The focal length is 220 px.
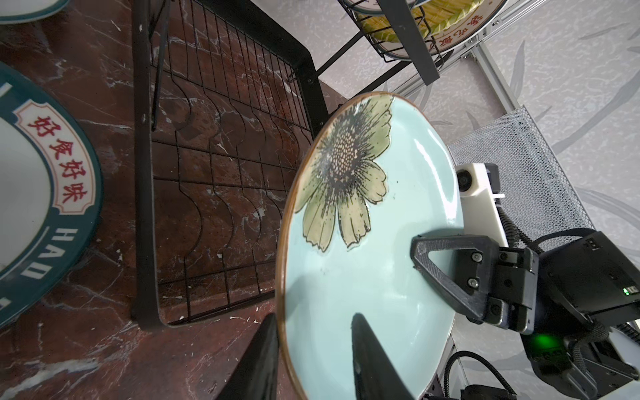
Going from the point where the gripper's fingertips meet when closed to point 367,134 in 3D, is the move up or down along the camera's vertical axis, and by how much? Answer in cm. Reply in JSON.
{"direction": "up", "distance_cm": 8.7}

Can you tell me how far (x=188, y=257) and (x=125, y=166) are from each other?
101 mm

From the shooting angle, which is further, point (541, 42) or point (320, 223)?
point (541, 42)

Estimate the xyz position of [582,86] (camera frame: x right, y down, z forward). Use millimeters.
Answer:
(642, -257, 543)

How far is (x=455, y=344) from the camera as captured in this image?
0.685 meters

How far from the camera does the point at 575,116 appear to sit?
54.7cm

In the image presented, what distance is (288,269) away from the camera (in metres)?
0.089

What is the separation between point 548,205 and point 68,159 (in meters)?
0.822

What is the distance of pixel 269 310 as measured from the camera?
27.4cm

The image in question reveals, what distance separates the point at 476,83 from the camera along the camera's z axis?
0.680m

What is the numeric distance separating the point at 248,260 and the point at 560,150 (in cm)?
77.3

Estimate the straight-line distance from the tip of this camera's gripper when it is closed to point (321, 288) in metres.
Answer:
0.023

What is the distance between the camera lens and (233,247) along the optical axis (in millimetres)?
267

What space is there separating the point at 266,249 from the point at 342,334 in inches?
7.58

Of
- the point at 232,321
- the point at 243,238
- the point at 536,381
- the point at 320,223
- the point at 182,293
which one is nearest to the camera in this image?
the point at 320,223

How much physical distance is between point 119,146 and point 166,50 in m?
0.153

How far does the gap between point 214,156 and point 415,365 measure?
29.5cm

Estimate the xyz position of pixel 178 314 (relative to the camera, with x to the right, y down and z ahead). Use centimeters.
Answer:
(-12.9, 10.0, 20.7)

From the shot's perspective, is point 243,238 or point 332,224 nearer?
point 332,224

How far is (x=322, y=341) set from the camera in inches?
4.41

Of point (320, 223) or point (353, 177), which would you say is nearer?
point (320, 223)

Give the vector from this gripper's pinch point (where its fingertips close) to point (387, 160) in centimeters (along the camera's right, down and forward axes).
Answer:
(4.8, -7.6, 6.2)

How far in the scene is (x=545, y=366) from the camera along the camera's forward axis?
230 mm

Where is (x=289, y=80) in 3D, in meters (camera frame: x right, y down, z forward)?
(-0.063, -0.243, 0.492)

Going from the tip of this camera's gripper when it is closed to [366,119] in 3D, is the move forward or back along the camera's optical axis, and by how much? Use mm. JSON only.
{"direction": "forward", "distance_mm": 36}

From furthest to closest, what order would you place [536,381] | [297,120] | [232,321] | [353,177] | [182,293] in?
[536,381] → [297,120] → [232,321] → [182,293] → [353,177]

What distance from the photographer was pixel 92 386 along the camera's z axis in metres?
0.156
